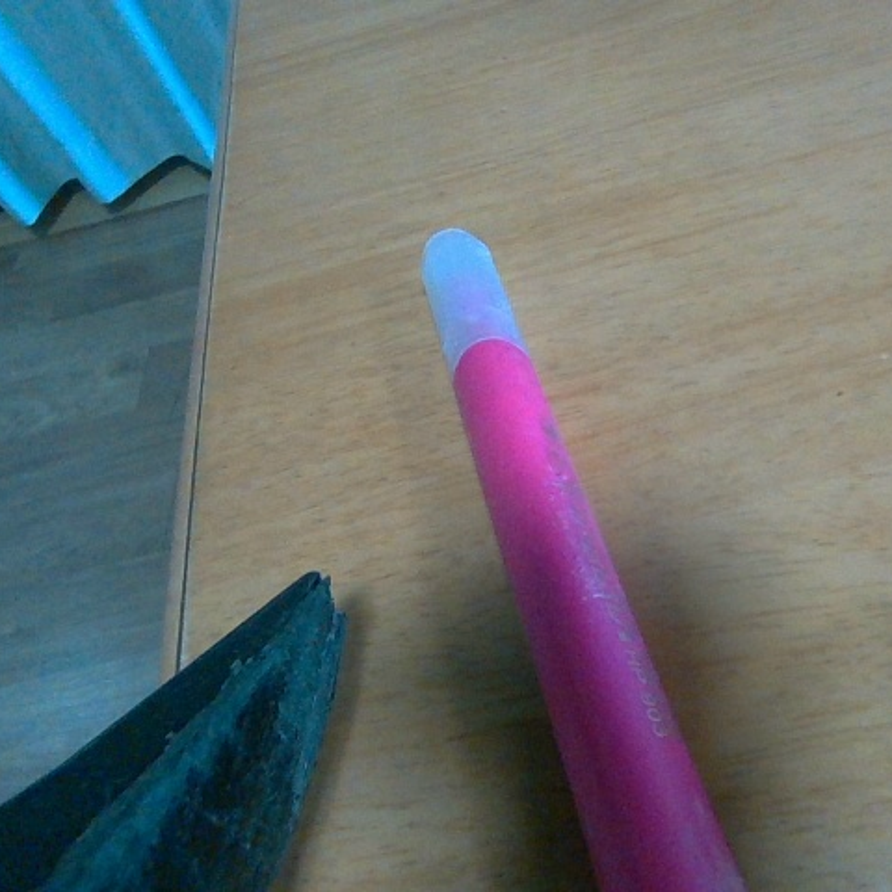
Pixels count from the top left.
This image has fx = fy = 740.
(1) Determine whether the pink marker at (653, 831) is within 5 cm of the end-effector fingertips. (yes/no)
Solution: Yes.
